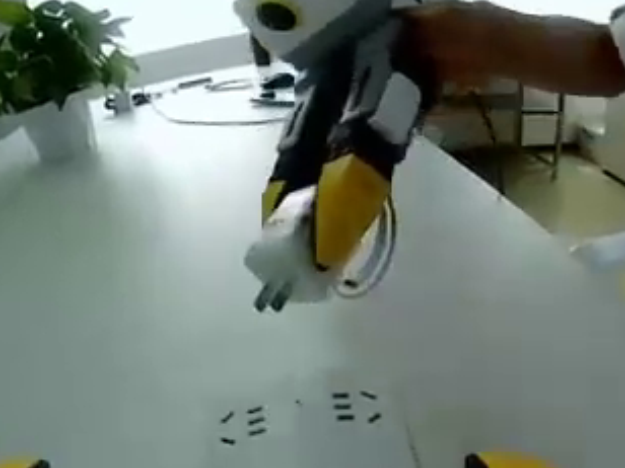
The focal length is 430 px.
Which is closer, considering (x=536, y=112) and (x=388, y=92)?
(x=388, y=92)

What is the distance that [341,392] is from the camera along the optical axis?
193 mm

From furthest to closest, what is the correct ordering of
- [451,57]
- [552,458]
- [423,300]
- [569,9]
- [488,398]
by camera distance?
[569,9]
[423,300]
[451,57]
[488,398]
[552,458]

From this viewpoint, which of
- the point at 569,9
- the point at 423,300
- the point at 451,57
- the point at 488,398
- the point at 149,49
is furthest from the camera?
the point at 569,9

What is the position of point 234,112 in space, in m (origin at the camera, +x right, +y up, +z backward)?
(-0.157, 0.256, -0.862)

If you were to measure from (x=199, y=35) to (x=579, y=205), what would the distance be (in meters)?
2.14

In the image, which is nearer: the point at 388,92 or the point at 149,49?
the point at 388,92

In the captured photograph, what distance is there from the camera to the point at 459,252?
1.109 feet

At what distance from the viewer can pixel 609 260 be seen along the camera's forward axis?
1.430ft

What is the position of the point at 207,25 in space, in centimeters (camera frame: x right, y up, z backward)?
(-51.4, 111.8, -203.4)

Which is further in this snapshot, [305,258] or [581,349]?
[581,349]

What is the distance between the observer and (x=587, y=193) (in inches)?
79.00

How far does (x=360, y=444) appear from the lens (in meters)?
0.17

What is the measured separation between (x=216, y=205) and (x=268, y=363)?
9.74 inches

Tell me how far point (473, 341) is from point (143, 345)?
220mm

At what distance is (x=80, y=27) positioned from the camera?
2.155 ft

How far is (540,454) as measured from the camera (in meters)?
0.17

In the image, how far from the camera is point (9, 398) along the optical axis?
0.738 ft

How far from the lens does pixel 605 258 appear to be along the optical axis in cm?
43.9

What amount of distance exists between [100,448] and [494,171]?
2.52 meters

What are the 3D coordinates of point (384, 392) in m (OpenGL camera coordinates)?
(0.042, -0.087, -0.225)

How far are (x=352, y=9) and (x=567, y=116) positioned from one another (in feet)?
9.30

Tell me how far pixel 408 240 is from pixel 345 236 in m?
0.19
